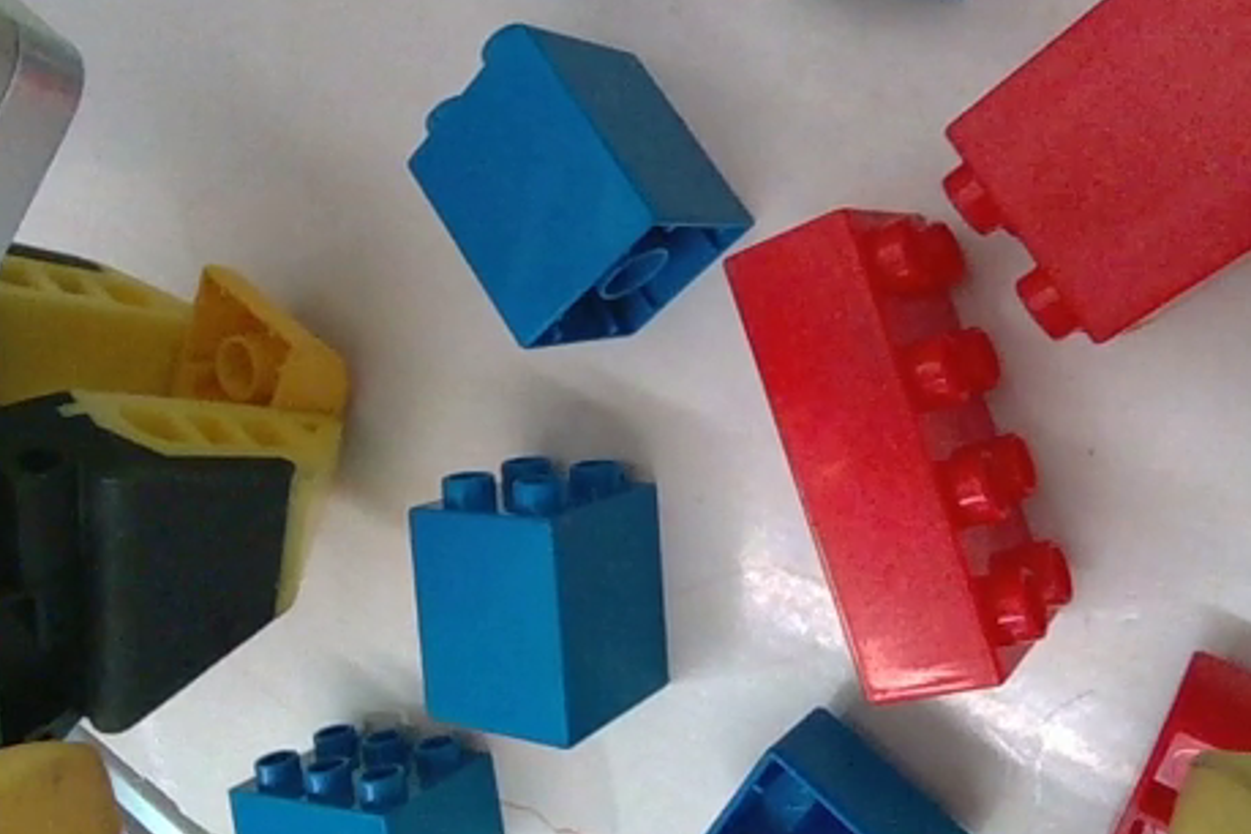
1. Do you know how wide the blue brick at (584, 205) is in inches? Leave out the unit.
1.7
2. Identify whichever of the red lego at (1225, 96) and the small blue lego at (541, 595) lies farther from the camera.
small blue lego
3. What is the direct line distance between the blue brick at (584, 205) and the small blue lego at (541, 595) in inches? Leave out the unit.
2.4
